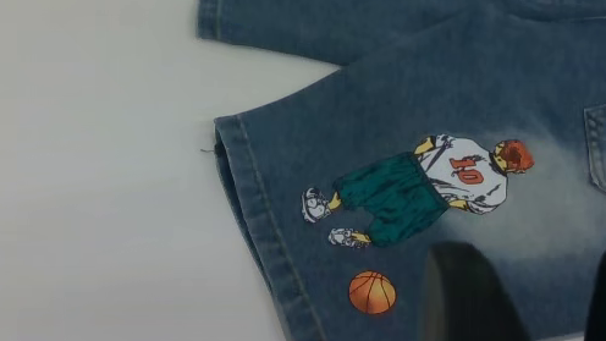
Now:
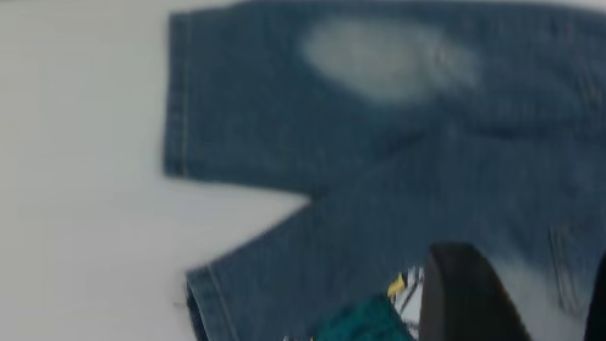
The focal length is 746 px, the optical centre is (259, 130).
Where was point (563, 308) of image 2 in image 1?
[593, 183]
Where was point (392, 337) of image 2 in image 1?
[417, 193]
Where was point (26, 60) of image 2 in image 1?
out of view
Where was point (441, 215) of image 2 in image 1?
[474, 89]
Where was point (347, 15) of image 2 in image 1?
out of view
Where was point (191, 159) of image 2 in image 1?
[225, 22]
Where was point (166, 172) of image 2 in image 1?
[200, 36]
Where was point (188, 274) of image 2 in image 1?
[217, 120]
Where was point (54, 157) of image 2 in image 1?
[88, 8]
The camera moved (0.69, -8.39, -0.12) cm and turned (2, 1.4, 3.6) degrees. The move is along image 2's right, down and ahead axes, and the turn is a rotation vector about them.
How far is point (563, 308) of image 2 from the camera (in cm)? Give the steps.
Match in image 1: (593, 183)
Lens distortion: small
Corrected for the turn = (593, 183) rotated by (-2, -1.4, -3.6) degrees = (576, 188)
Disparity in y = 188 − 308 = -120 px
Pixels from centre = 188 − 130 = 58 px
Depth = (focal length × move down − pixels from centre × move ahead) ÷ disparity = (746 × (-8.39) − 58 × (-0.12)) ÷ (-120) = (-6258.94 − (-6.96)) ÷ (-120) = -6251.98 ÷ (-120) = 52.1 cm
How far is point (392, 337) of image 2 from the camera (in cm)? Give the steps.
Match in image 1: (417, 193)
Lens distortion: small
Corrected for the turn = (417, 193) rotated by (-2, -1.4, -3.6) degrees = (403, 209)
Disparity in y = 209 − 337 = -128 px
Pixels from centre = 209 − 130 = 79 px
Depth = (focal length × move down − pixels from centre × move ahead) ÷ disparity = (746 × (-8.39) − 79 × (-0.12)) ÷ (-128) = (-6258.94 − (-9.48)) ÷ (-128) = -6249.46 ÷ (-128) = 48.8 cm
